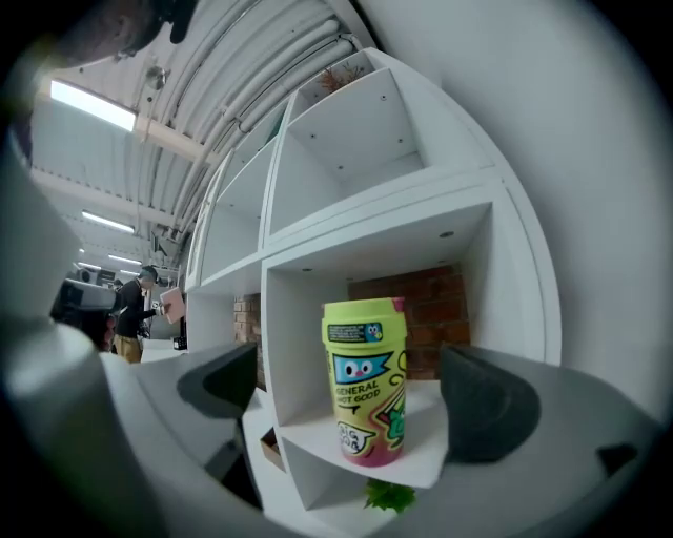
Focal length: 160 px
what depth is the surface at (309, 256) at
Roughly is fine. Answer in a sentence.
The surface at (309, 256) lies at roughly 19 cm from the camera.
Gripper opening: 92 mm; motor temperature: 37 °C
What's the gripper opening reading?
92 mm
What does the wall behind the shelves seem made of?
Reddish-brown brick
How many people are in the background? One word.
One
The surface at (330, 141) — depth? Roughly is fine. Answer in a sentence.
In camera coordinates, the surface at (330, 141) has a depth of 34 cm.
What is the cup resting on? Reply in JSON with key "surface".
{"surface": "white shelf"}
